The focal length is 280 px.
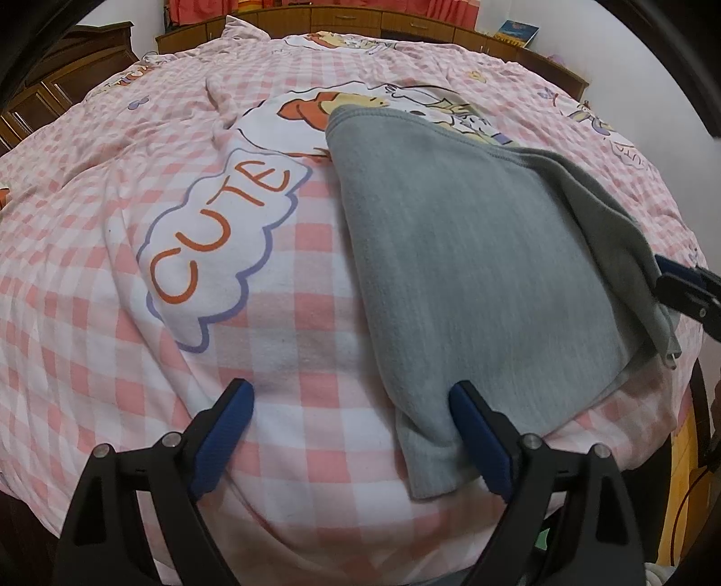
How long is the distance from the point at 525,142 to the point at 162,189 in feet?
1.322

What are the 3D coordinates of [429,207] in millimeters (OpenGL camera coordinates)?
(36, 45, -115)

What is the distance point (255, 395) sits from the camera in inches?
4.01

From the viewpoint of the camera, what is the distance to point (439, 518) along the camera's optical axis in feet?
0.269

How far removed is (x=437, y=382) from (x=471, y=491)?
0.167 ft

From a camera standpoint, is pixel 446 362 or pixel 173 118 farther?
pixel 173 118

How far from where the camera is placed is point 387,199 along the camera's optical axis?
0.112m

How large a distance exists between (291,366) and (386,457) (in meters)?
0.051

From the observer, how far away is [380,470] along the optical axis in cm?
8.9

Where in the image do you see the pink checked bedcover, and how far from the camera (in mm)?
(134, 342), 100 mm

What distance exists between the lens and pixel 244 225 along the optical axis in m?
0.121

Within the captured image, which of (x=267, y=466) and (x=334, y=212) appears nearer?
(x=267, y=466)

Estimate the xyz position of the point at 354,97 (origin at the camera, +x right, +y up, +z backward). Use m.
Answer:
(0.006, 0.242, -0.251)

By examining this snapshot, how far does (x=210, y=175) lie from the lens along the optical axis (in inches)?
5.68

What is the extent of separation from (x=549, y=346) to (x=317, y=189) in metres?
0.144

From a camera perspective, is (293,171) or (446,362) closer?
(446,362)

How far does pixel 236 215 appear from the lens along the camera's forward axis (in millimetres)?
123

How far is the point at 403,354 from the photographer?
98mm
